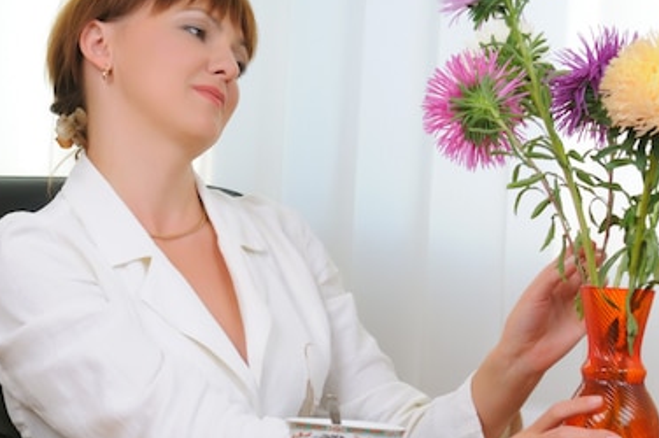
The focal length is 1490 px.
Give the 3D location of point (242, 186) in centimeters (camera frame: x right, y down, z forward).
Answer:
(-13, -5, 228)

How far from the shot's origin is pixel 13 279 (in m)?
1.59

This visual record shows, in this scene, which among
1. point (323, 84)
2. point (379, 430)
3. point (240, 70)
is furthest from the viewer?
point (323, 84)

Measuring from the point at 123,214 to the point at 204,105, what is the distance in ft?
0.58

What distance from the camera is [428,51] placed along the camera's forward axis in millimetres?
2308

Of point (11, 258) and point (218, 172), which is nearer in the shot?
point (11, 258)

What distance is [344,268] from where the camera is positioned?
227cm

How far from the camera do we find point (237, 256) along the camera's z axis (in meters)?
1.86

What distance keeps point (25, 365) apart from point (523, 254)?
97 centimetres

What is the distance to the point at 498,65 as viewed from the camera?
141 centimetres

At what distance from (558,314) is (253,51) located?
63cm

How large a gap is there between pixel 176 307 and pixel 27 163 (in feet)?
2.17

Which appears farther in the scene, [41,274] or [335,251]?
[335,251]

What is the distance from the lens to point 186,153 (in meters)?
1.87

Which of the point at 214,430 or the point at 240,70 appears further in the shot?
the point at 240,70

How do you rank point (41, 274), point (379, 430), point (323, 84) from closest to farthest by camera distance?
1. point (379, 430)
2. point (41, 274)
3. point (323, 84)

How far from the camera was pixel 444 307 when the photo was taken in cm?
229

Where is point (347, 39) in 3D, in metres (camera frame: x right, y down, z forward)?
(0.03, -0.28, 2.31)

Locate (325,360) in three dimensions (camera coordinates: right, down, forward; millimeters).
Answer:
(-5, 174, 1837)

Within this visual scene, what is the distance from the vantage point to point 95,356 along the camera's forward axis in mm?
1495

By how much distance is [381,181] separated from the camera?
2294 millimetres

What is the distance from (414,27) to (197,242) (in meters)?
0.60

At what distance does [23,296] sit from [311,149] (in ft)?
2.61
